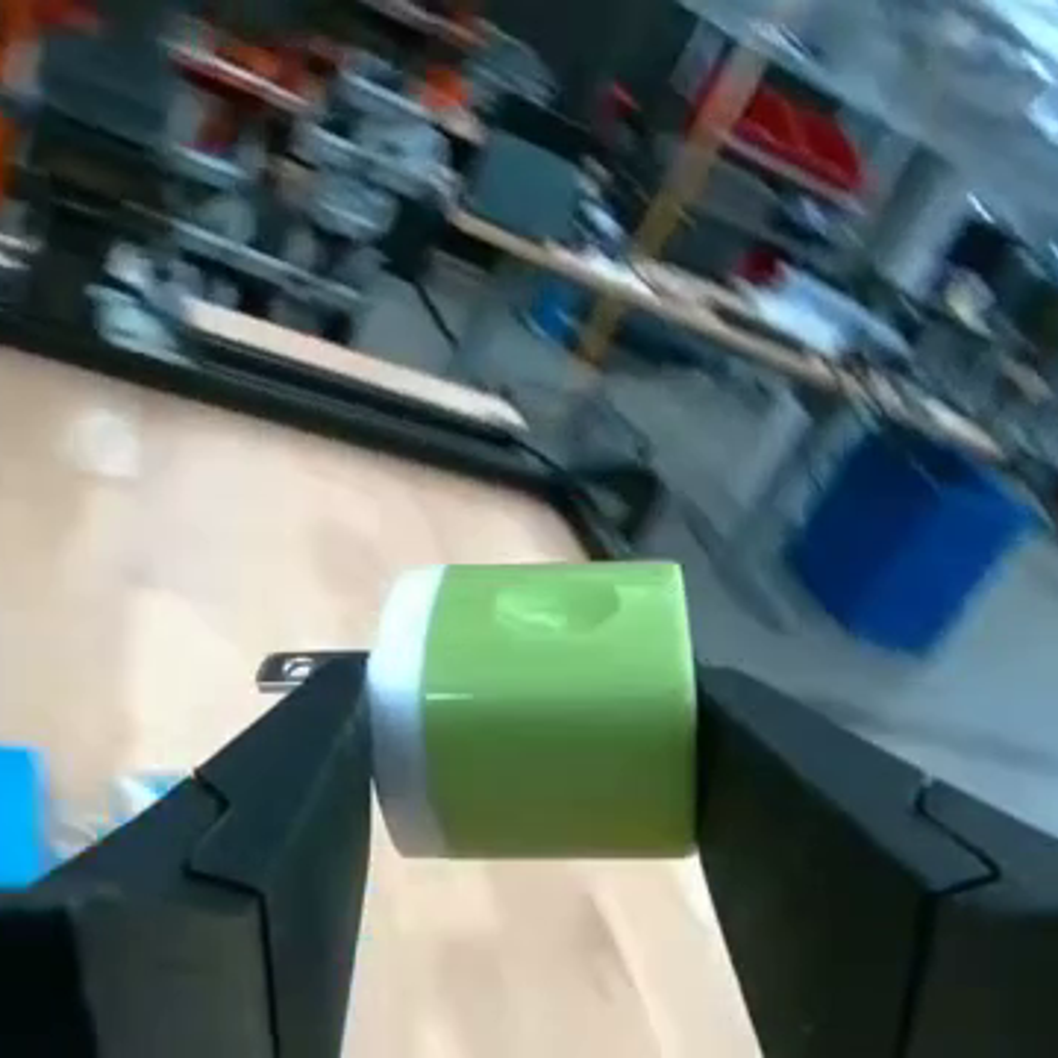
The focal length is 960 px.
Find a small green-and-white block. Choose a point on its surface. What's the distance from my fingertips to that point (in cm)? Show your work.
Where the fingertips would meet: at (522, 702), depth: about 10.9 cm
Small green-and-white block: at (536, 706), depth: about 9.2 cm
Ahead = object depth - fingertip depth = 9.2 - 10.9 = -1.7 cm
Right of the fingertips: about 0.0 cm
Down from the fingertips: about -0.2 cm
Distance = sqrt(ahead^2 + right^2 + down^2) = sqrt((-1.7)^2 + 0.0^2 + (-0.2)^2) = 1.7 cm
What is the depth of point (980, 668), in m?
3.509
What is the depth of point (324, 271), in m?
2.270
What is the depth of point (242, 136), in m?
2.093
